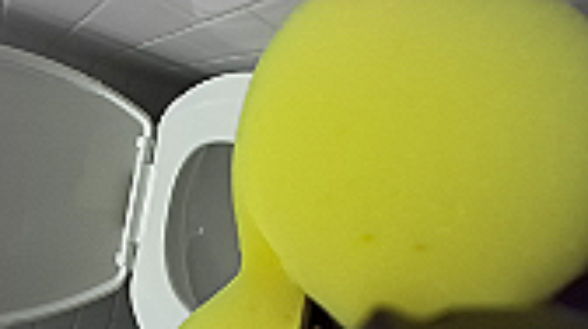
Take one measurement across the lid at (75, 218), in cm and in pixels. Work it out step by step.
Actual size ≈ 35.1 cm
Edges: (75, 71), (75, 302)
Apparent size = 302 − 71 = 231 px
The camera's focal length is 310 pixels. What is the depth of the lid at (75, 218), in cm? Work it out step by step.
Depth = focal length × actual size / apparent size = 310 × 35.1 / 231 = 47.1 cm
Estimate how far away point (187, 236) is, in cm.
48.5
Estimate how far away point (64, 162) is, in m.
0.468
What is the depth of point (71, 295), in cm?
45.9
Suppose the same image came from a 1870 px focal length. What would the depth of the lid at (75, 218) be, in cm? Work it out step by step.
Depth = focal length × actual size / apparent size = 1870 × 35.1 / 231 = 284.1 cm
